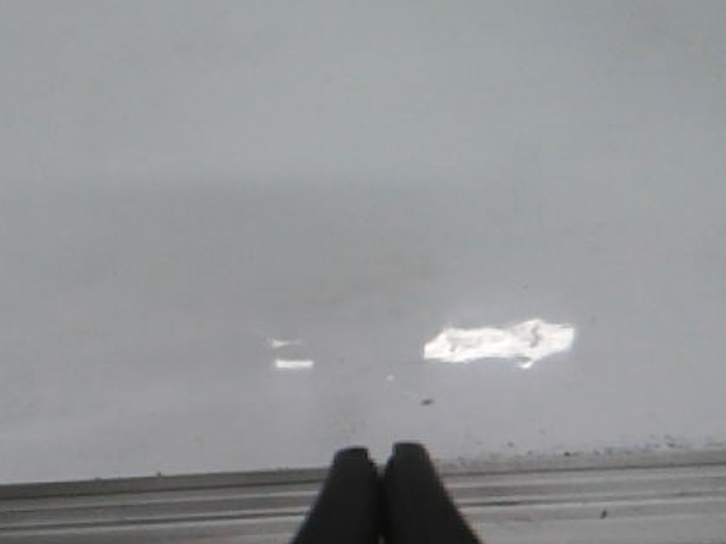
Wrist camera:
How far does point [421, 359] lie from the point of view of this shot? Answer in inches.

Depth: 7.6in.

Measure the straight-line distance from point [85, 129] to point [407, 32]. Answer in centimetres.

Looks like 7.5cm.

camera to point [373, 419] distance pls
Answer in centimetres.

Roughly 19.0cm from the viewpoint.

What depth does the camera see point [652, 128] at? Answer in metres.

I'd say 0.196m.

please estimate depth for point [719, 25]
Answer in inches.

Its depth is about 7.6in.

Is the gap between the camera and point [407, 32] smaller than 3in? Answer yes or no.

no

